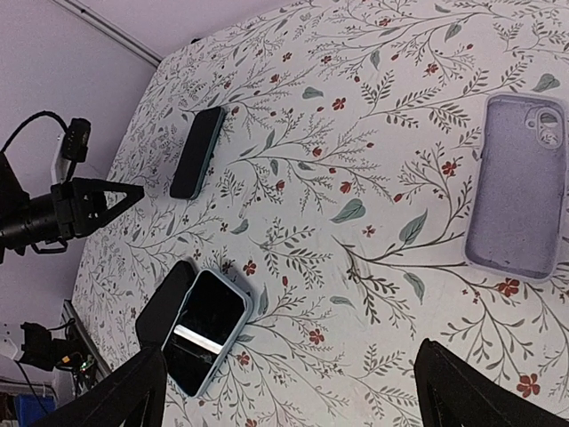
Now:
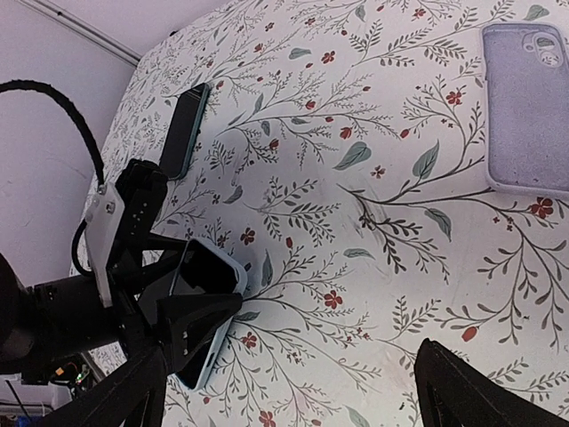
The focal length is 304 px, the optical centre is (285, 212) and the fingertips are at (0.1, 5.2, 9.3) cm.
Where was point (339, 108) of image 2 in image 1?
[342, 161]
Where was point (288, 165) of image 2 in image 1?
[291, 208]
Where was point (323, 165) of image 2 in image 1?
[321, 215]
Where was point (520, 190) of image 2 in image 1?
[491, 269]
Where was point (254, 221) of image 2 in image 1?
[256, 256]
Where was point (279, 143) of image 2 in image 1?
[285, 185]
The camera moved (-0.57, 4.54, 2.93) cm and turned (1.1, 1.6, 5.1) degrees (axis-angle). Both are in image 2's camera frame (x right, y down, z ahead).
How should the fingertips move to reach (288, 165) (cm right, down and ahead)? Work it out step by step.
In image 1: (291, 208)
Lens distortion: small
Corrected for the turn = (291, 208) rotated by (-1.1, -1.6, -5.1) degrees = (282, 214)
Disparity in y = 214 - 165 = 49 px
Pixels from centre = 214 - 212 = 2 px
Depth = (focal length · move down - pixels from centre · move ahead) / disparity = (304 · 4.54 - 2 · 2.93) / 49 = (1380.16 - 5.86) / 49 = 1374.3 / 49 = 28.0 cm
Right of the camera = (x - centre x) · depth / focal length = (288 - 285) · 28.0 / 304 = 0.3 cm
Down from the camera = (y - centre y) · depth / focal length = (165 - 212) · 28.0 / 304 = -4.3 cm
Offset = (right, down, depth) - fingertips = (0.3, -4.3, 28.0) - (0.1, 5.2, 9.3) = (0.2, -9.5, 18.7) cm
Between the fingers? no
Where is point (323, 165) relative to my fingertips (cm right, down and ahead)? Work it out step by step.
In image 1: (321, 215)
Lens distortion: small
Corrected for the turn = (321, 215) rotated by (-1.1, -1.6, -5.1) degrees = (313, 218)
Disparity in y = 218 - 165 = 53 px
Pixels from centre = 218 - 212 = 6 px
Depth = (focal length · move down - pixels from centre · move ahead) / disparity = (304 · 4.54 - 6 · 2.93) / 53 = (1380.16 - 17.58) / 53 = 1362.58 / 53 = 25.7 cm
Right of the camera = (x - centre x) · depth / focal length = (323 - 285) · 25.7 / 304 = 3.2 cm
Down from the camera = (y - centre y) · depth / focal length = (165 - 212) · 25.7 / 304 = -4.0 cm
Offset = (right, down, depth) - fingertips = (3.2, -4.0, 25.7) - (0.1, 5.2, 9.3) = (3.1, -9.2, 16.4) cm
Between the fingers? no
